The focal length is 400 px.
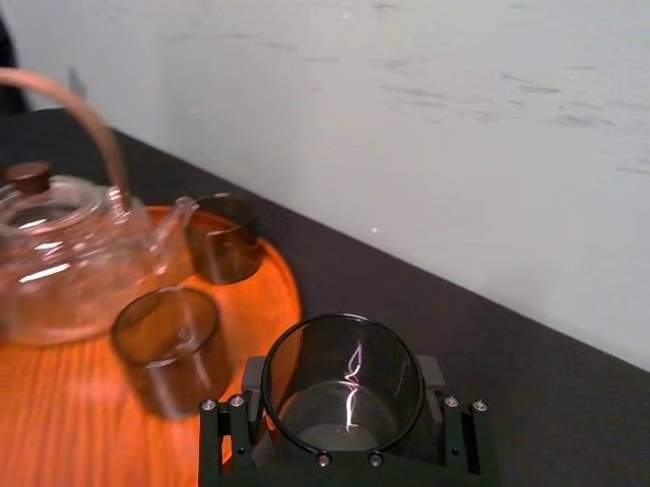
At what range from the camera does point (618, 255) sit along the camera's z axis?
29.7cm

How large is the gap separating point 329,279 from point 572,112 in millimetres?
240

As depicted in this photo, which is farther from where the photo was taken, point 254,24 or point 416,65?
point 254,24

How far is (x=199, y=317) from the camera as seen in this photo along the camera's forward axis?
282mm

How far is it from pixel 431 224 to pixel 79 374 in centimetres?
31.8

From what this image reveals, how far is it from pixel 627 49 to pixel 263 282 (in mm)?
316

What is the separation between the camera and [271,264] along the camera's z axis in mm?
393

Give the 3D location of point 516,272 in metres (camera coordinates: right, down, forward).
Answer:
(0.168, 0.020, 0.354)

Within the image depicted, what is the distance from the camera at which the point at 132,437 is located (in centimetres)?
25.2

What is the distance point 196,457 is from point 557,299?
0.307 meters

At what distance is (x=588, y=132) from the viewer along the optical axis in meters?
0.272

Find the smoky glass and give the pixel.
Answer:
(344,376)

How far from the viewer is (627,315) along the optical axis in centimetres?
31.4

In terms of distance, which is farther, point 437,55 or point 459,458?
point 437,55

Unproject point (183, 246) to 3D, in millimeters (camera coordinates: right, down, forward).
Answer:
(-129, -3, 357)

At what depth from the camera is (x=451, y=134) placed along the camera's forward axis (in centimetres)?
33.1

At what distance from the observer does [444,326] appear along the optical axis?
0.346 metres

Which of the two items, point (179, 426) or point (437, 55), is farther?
point (437, 55)
